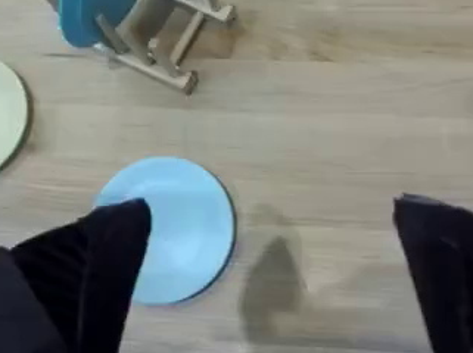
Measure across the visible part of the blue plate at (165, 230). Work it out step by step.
True size: about 11.5 cm
Opposite edges: (145, 159), (199, 293)
Size in pixels = sqrt((199 - 145)^2 + (293 - 159)^2) = 144 px
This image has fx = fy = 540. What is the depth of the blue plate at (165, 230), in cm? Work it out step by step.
Distance from the camera = focal length * true size / size in pixels = 540 * 11.5 / 144 = 43.1 cm
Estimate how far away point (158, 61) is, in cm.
42.2
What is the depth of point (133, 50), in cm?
44.3
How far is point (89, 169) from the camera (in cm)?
44.2
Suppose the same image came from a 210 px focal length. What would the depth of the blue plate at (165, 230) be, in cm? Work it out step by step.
Distance from the camera = focal length * true size / size in pixels = 210 * 11.5 / 144 = 16.8 cm
